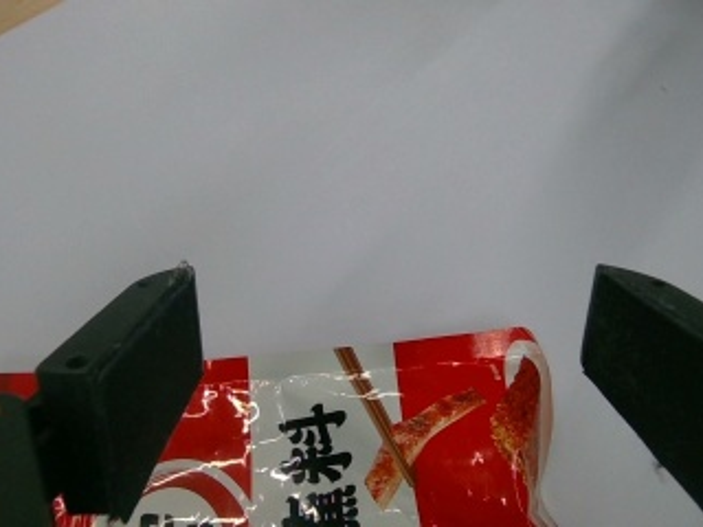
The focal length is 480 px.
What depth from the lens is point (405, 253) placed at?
224 mm

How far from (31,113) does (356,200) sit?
7.90 inches

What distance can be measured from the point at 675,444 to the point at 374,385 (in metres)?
0.112

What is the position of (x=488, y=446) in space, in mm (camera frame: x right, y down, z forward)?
(46, 61, 159)

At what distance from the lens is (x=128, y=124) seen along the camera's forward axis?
0.268m

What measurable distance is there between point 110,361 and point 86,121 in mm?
253

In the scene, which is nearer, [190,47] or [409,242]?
[409,242]

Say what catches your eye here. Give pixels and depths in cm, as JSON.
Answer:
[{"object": "red packet", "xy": [392, 438], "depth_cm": 16.7}]

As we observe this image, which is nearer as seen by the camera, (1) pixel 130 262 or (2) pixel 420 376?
(2) pixel 420 376

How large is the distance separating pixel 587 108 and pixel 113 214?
0.262 meters

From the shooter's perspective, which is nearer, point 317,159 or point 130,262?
point 130,262

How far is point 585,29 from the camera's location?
1.001ft

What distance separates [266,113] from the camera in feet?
0.888

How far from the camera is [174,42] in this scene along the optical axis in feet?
0.993

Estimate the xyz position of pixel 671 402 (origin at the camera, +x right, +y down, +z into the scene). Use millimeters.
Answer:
(52, 23, 78)

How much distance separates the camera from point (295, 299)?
0.213 meters

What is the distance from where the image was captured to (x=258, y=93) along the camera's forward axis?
27.9 cm

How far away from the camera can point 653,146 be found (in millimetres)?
256
